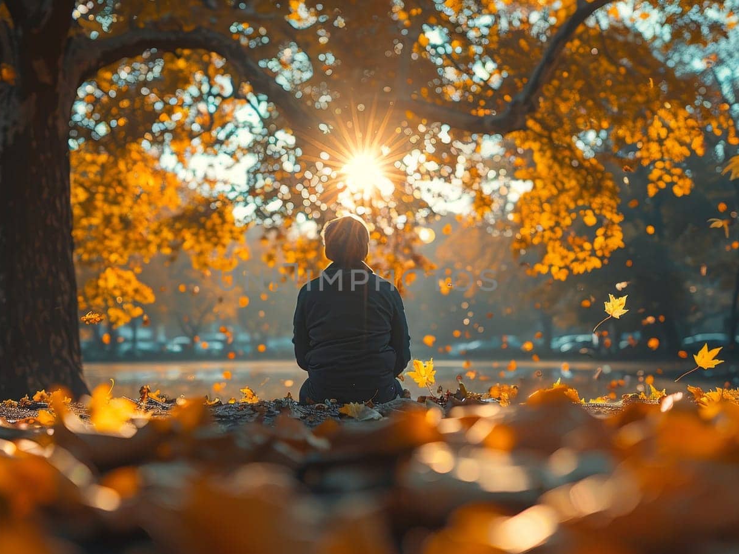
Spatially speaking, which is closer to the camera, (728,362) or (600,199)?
(600,199)

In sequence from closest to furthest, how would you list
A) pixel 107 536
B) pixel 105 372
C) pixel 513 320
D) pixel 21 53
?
pixel 107 536 → pixel 21 53 → pixel 105 372 → pixel 513 320

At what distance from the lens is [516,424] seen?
1.27m

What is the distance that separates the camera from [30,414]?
4.09 meters

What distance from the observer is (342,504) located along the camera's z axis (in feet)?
3.16

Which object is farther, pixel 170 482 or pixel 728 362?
pixel 728 362

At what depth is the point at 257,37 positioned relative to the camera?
12520 millimetres

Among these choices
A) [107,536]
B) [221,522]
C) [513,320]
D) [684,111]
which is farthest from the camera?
[513,320]

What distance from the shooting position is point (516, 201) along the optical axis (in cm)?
1482

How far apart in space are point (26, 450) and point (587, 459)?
813mm

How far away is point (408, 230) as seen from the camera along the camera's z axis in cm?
1327

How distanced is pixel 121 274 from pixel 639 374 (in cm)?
1881

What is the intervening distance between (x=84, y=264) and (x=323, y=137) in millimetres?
9587

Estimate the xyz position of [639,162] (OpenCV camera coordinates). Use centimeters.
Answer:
(383, -162, 1189)

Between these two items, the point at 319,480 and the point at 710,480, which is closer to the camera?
the point at 710,480

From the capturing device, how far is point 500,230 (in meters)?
37.1

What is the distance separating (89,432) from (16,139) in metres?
8.53

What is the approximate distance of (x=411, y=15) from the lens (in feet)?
36.0

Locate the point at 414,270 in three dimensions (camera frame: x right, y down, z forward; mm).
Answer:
(739, -104, 13562)

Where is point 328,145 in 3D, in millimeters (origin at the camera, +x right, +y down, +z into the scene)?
(-470, -1522, 9603)

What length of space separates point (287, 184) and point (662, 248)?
3066 cm

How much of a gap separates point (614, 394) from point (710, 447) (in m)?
8.38

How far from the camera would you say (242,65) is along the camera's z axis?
360 inches
